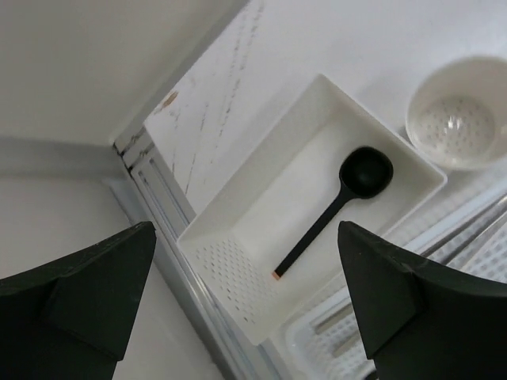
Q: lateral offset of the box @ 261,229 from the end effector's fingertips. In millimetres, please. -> 12 to the right
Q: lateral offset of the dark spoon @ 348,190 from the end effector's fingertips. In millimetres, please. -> 95 to the right
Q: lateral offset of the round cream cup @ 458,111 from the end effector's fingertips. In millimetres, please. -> 187 to the right
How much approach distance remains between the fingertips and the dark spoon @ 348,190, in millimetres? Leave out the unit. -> 106
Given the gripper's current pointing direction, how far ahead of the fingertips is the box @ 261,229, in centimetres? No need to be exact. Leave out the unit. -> 11
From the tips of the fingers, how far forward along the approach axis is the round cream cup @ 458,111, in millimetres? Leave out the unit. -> 148
